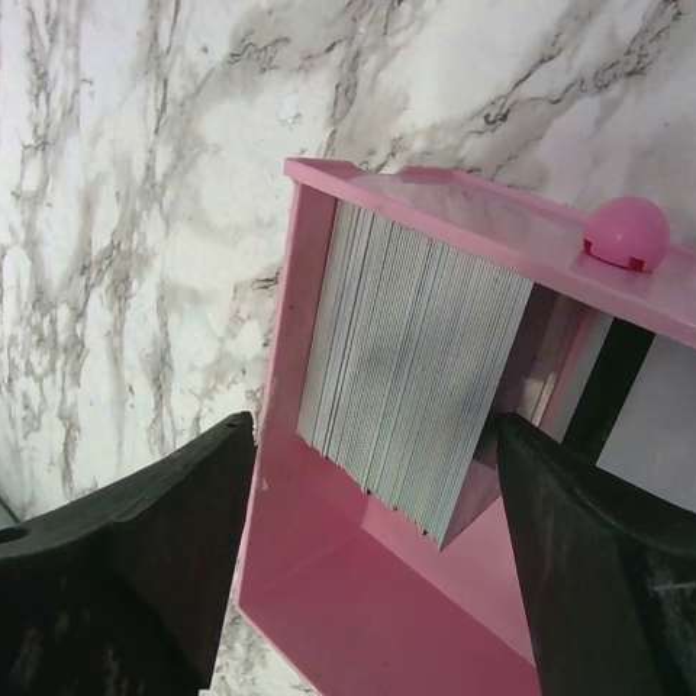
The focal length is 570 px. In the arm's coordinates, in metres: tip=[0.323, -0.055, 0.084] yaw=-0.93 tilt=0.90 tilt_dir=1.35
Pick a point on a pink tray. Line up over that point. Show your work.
Pink tray: pixel (373, 612)
Where the gripper would land: (399, 415)
Error right in the image ≈ -0.037 m
Error up in the image ≈ -0.096 m
Image right, in the arm's axes = (cos(yaw), sin(yaw)) = (cos(-0.93), sin(-0.93)) = (0.598, -0.802)
Image up, in the arm's axes = (-sin(yaw), cos(yaw)) = (0.802, 0.598)
Move = error right · image right + error up · image up = -0.037 · (0.598, -0.802) + (-0.096) · (0.802, 0.598) = (-0.099, -0.028) m
Goal = tip + move = (0.323, -0.055) + (-0.099, -0.028) = (0.224, -0.083) m
Length of the move = √((-0.099)² + (-0.028)²) = 0.103 m
Lined up before the move (within 0.02 m)? 0.103 ≥ 0.02, so no
